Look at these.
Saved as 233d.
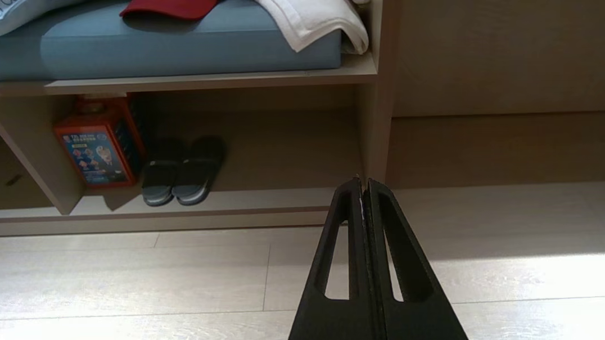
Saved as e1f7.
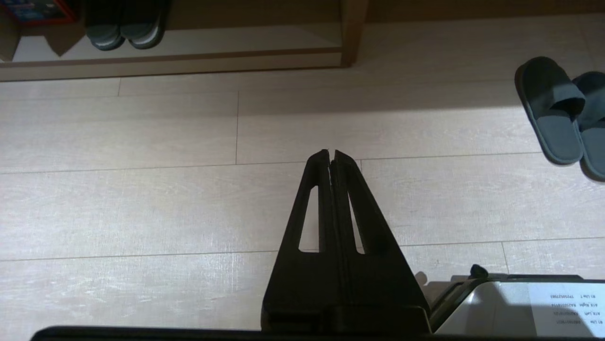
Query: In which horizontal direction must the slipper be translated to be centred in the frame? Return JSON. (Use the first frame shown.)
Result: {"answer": "right"}
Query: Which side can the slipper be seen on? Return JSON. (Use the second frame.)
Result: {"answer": "right"}
